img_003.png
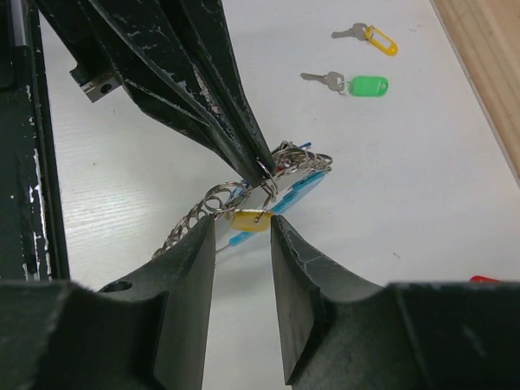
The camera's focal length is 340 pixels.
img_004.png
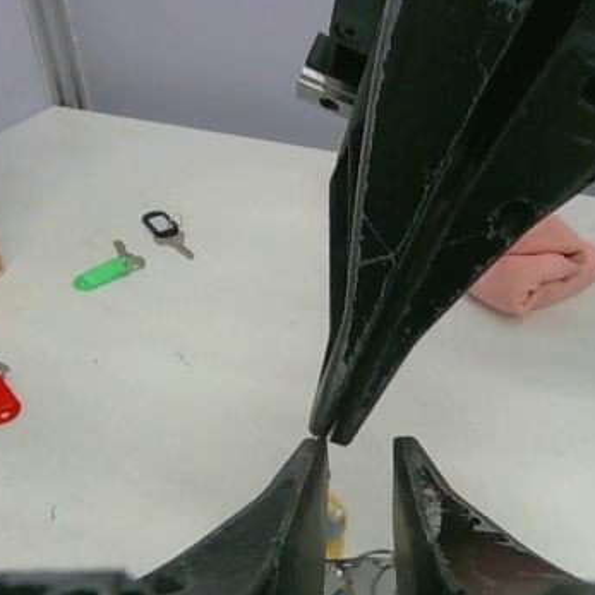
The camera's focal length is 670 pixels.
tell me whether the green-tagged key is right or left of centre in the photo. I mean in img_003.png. right
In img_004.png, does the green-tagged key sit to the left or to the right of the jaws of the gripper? left
